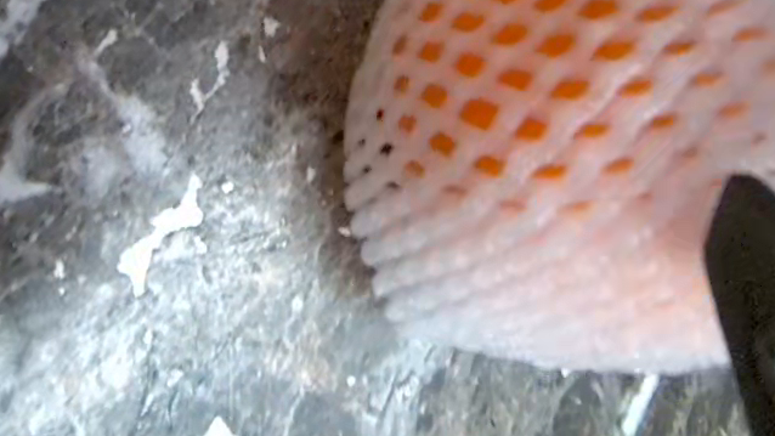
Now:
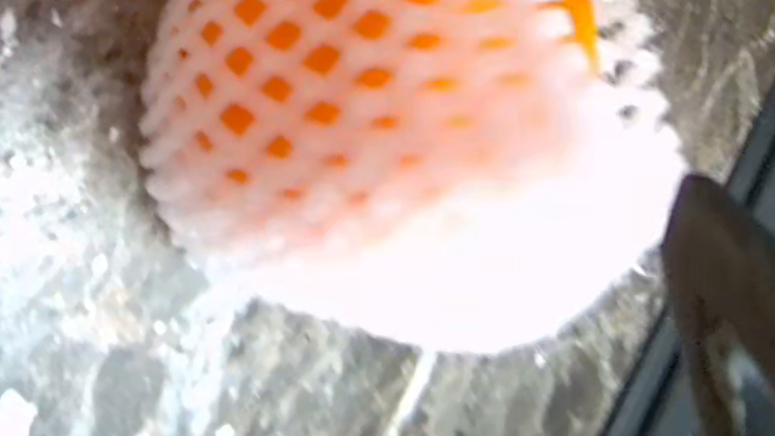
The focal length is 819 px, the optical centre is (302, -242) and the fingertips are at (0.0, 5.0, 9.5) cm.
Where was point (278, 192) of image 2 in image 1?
[496, 205]
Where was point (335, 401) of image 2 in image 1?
out of view
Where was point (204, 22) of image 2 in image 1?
[406, 51]
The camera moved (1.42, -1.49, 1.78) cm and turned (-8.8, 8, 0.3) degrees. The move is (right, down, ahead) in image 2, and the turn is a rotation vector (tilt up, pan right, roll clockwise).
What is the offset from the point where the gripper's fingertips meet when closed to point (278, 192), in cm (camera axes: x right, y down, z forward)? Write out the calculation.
Match in image 1: (496, 205)
Lens distortion: small
Without the rotation = (496, 205) rotated by (8.8, -8, -0.3) degrees = (371, 45)
Disparity in y = 45 - 192 = -147 px
Pixels from centre = 45 - (-242) = 287 px
Depth = (focal length * move down - pixels from centre * move ahead) / disparity = (819 * (-1.49) - 287 * 1.78) / (-147) = (-1220.31 - 510.86) / (-147) = -1731.17 / (-147) = 11.8 cm
Right of the camera ≈ -0.3 cm
Down from the camera ≈ 5.9 cm
From the fingertips = (right, down, depth) - fingertips = (-0.3, 5.9, 11.8) - (0.0, 5.0, 9.5) = (-0.3, 0.9, 2.3) cm
Between the fingers? no
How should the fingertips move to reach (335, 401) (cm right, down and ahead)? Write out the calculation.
Match in image 1: out of view, so can't triangulate
Depth by eye ≈ 18.3 cm
Right of the camera ≈ 0.8 cm
Down from the camera ≈ 13.5 cm
From the fingertips = (right, down, depth) - fingertips = (0.8, 13.5, 18.3) - (0.0, 5.0, 9.5) = (0.8, 8.5, 8.8) cm
Between the fingers? no
